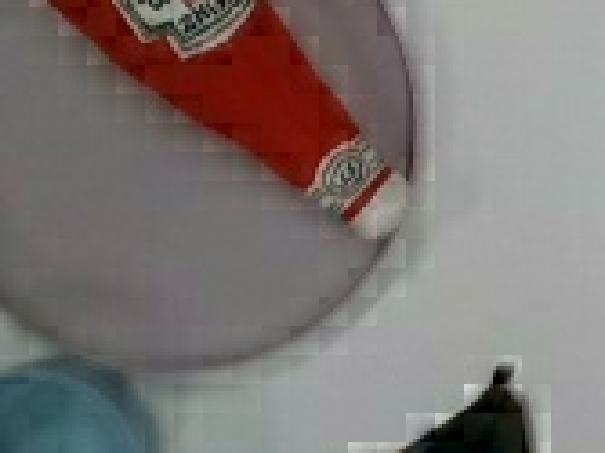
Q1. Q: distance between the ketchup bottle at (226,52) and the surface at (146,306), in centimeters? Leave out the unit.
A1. 14.4

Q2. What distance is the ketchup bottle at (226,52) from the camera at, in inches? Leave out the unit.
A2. 21.3

